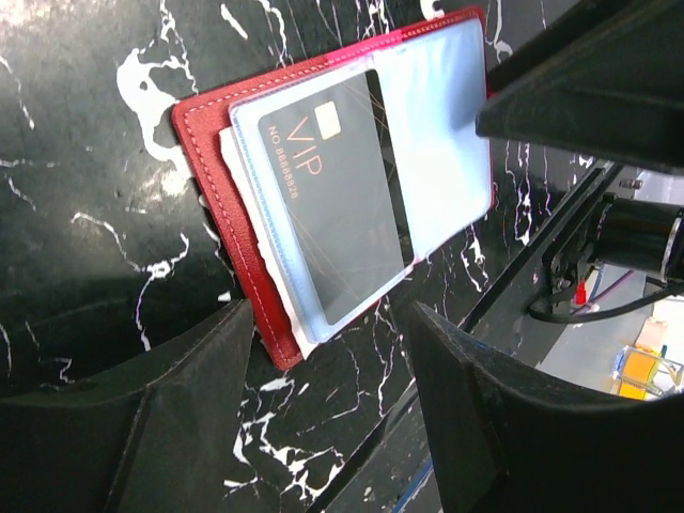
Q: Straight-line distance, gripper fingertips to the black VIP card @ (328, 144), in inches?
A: 2.3 inches
